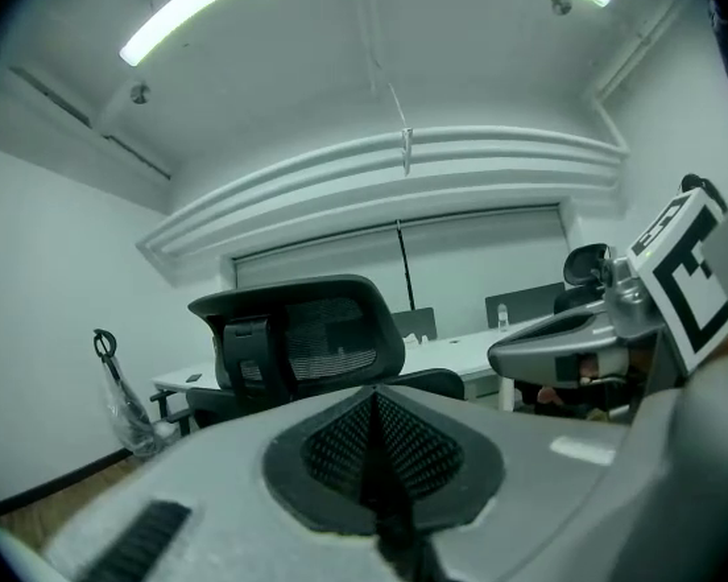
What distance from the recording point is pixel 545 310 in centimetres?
123.8

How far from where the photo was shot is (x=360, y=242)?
5.679 ft

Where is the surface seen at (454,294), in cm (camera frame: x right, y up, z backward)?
(76.1, -3.3, -159.1)

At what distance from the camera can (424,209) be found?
1.511 meters

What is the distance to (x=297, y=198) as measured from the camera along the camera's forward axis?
4.912 ft

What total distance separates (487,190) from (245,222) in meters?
2.116

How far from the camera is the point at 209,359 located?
5.471 ft

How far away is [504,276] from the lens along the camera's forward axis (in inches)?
60.47

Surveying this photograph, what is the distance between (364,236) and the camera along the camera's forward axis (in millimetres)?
1729

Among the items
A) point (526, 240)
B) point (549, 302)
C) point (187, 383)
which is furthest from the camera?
point (526, 240)

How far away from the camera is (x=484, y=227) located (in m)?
1.579

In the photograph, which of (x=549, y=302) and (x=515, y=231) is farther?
(x=515, y=231)

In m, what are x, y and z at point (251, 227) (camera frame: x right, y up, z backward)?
(-1.043, 0.588, -1.659)

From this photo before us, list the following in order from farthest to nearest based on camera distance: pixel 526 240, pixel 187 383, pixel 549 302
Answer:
1. pixel 526 240
2. pixel 549 302
3. pixel 187 383

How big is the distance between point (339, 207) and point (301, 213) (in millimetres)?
331

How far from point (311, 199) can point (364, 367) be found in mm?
1516

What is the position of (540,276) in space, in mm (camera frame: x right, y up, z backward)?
(1628, 137, -1484)

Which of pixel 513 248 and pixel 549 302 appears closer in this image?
pixel 549 302

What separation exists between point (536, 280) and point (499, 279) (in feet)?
1.318

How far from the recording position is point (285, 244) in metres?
1.798

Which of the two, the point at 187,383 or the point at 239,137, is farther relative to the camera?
the point at 239,137

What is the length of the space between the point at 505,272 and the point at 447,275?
547 mm

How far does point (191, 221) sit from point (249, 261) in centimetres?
67.9
